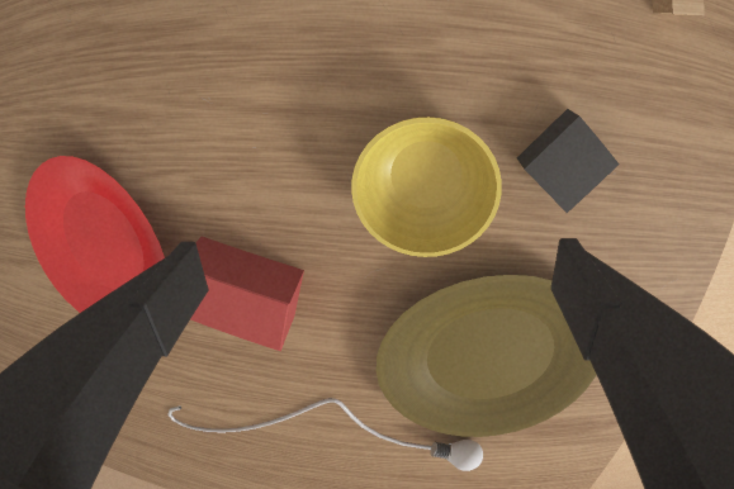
In the end effector's frame, what displacement reaches the plate at <483, 357>? (Unit: m) A rough figure will do. Answer: Right: 0.07m, down: 0.20m and forward: 0.17m
In the end effector's frame, what displacement reaches the bulb at <459, 454>? (Unit: m) A rough figure will do. Answer: Right: 0.06m, down: 0.32m and forward: 0.15m
In the end effector's frame, what displacement reaches the surface at <484, 99>? (Unit: m) A rough figure will do. Answer: Right: 0.06m, up: 0.02m and forward: 0.17m
Give the along-axis distance from the fingertip plane to the block at <568, 160>. (Unit: m) A rough figure will do. Answer: 0.15m
gripper pushed 0.2m where it points... still short of the block at <247, 294>? Write 1 for yes and 0 for no. Answer: 0
